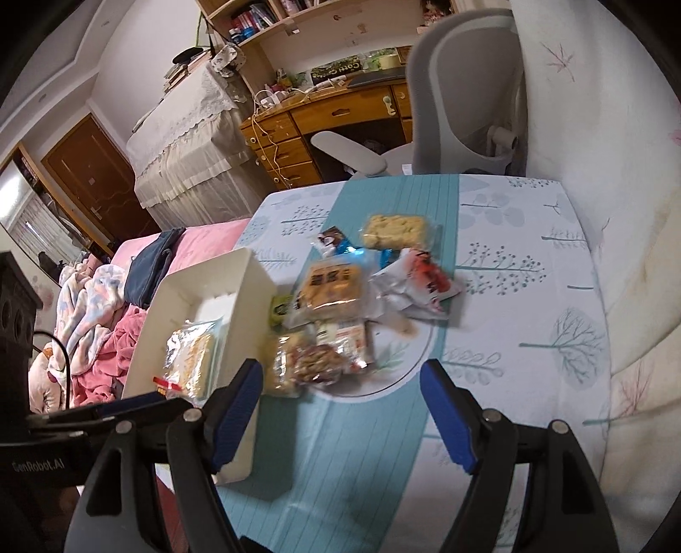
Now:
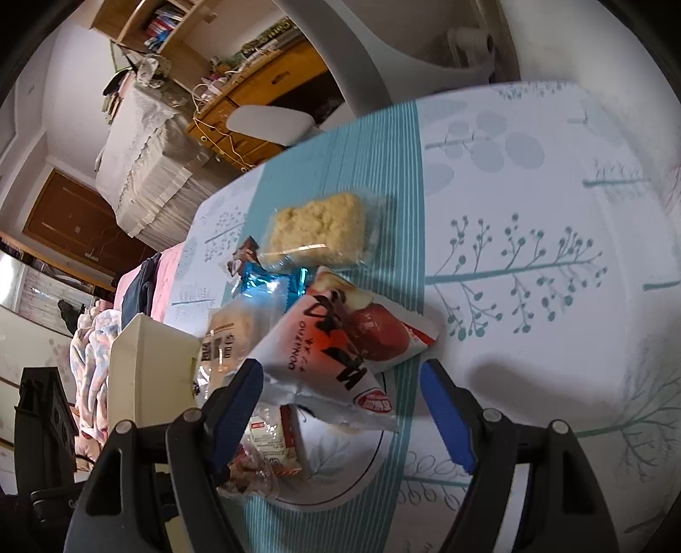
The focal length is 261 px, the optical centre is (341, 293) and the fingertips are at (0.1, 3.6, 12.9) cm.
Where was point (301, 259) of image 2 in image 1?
[390, 242]
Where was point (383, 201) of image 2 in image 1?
[436, 226]
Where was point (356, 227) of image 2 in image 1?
[425, 234]
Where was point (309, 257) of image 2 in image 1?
[396, 242]
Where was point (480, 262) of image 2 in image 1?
[483, 263]
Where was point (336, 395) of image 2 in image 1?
[424, 295]
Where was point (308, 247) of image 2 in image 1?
[398, 236]
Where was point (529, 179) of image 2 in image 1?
[513, 231]
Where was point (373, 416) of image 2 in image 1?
[437, 311]
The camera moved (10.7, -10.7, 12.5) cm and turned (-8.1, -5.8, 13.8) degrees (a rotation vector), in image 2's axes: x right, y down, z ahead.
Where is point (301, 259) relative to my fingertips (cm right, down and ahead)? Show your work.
Match in image 1: (390, 242)
Lens distortion: small
Without the rotation = (390, 242) rotated by (8.1, 5.8, -13.8) degrees = (401, 187)
Disparity in x = 401 − 301 = 100 px
Pixels from centre = 401 − 341 = 60 px
Depth = (focal length × move right − pixels from centre × move ahead) / disparity = (261 × 10.7 − 60 × 12.5) / 100 = (2792.7 − 750) / 100 = 2042.7 / 100 = 20.4 cm
Right of the camera = (x − centre x) × depth / focal length = (301 − 341) × 20.4 / 261 = -3.1 cm
Down from the camera = (y − centre y) × depth / focal length = (259 − 293) × 20.4 / 261 = -2.7 cm
From the fingertips = (right, down, depth) − fingertips = (-3.1, -2.7, 20.4) − (0.1, 3.6, 12.9) = (-3.2, -6.3, 7.5) cm
Between the fingers? no
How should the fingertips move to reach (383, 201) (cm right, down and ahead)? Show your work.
Match in image 1: (436, 226)
Lens distortion: too large to triangulate
Depth by eye ≈ 20.4 cm
Right of the camera ≈ 3.4 cm
Down from the camera ≈ -7.5 cm
From the fingertips = (right, down, depth) − fingertips = (3.4, -7.5, 20.4) − (0.1, 3.6, 12.9) = (3.3, -11.1, 7.5) cm
Between the fingers? no
